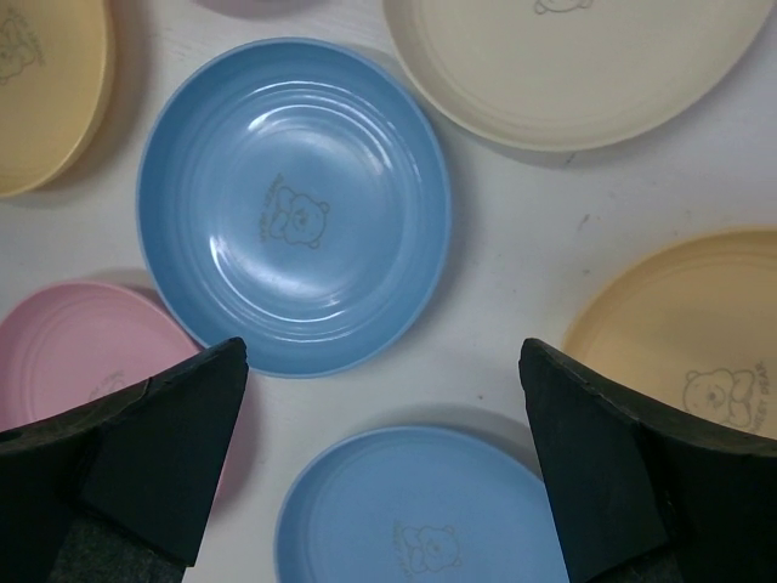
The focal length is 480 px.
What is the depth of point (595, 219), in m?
0.27
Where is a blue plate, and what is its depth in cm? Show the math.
Location: (293, 201)
Edge pixels: (294, 39), (294, 375)
Size in the image = 375 - 39 = 336 px
Actual size ≈ 19.8 cm
Depth = focal length * actual size / size in the image = 480 * 19.8 / 336 = 28.3 cm
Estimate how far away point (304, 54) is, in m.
0.27
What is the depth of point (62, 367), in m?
0.35
